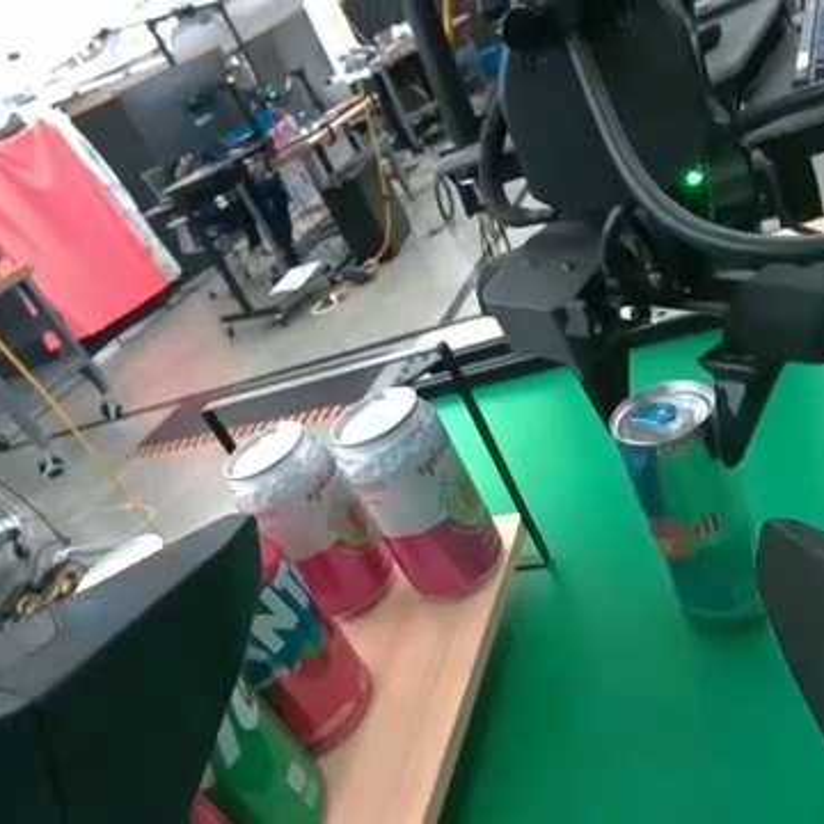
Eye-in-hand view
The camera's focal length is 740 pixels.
> What do the fingertips have to move, sideways, up/down and forward/back, to reach the green can near (x=266, y=790)?
Left: 9.1 cm / down: 21.7 cm / forward: 15.9 cm.
> Could you tell me how far to the left or right the Red Bull can near (x=662, y=422) is from the fingers?
Right: 9.3 cm.
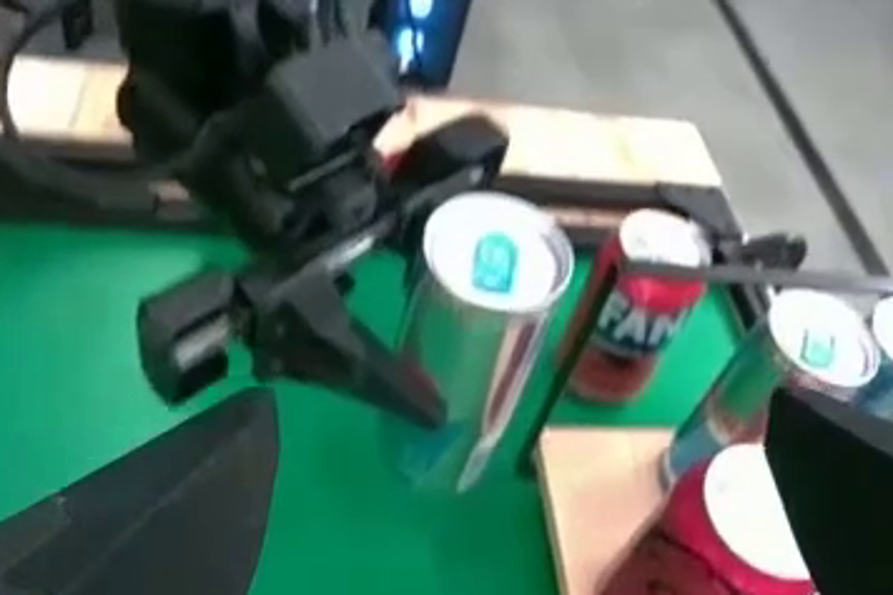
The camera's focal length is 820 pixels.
> Could you tell me how far to the left or right the red can near (x=650, y=305) is from the fingers?
Right: 9.5 cm.
